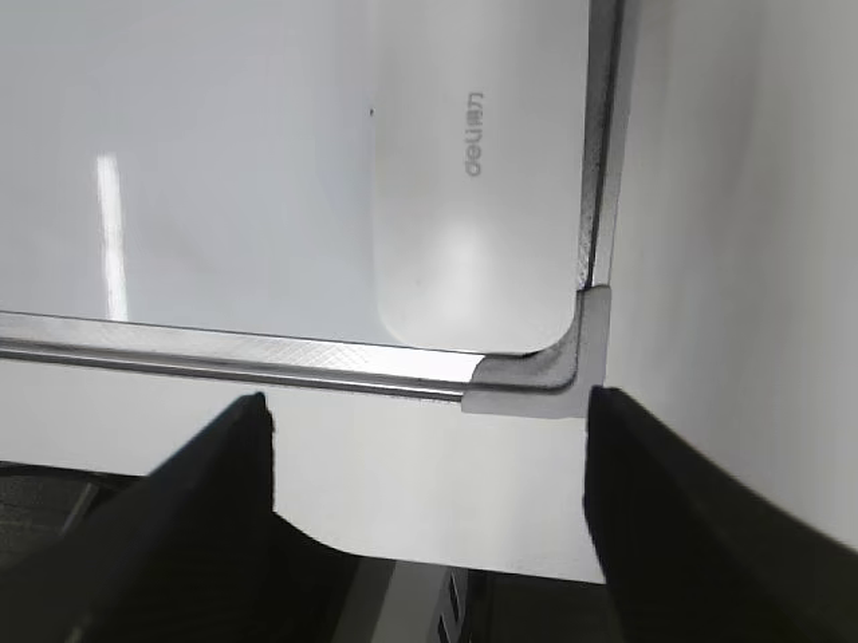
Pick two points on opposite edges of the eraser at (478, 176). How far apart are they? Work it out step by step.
Real size ≈ 5.9 cm
Opposite edges: (374, 176), (579, 176)
Size in the image = 579 - 374 = 205 px
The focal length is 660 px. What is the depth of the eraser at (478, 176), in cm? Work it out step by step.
Depth = focal length × real size / size in the image = 660 × 5.9 / 205 = 19.0 cm
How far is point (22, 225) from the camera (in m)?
0.25
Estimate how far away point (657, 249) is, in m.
0.23
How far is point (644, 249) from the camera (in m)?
0.23
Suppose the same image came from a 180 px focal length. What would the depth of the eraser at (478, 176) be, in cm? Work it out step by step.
Depth = focal length × real size / size in the image = 180 × 5.9 / 205 = 5.2 cm
